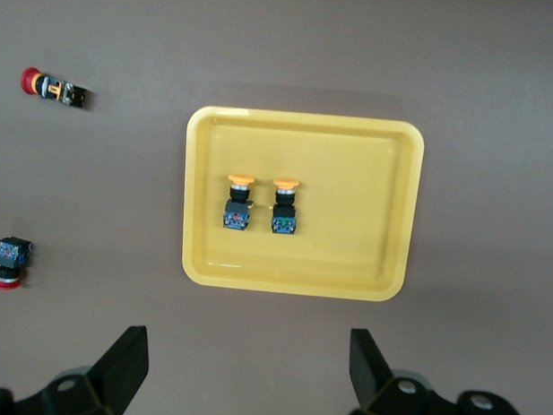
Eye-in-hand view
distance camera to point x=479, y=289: 53.8 cm.
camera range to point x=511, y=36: 47.6 cm.
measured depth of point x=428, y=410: 9.8 cm.
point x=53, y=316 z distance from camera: 58.2 cm.
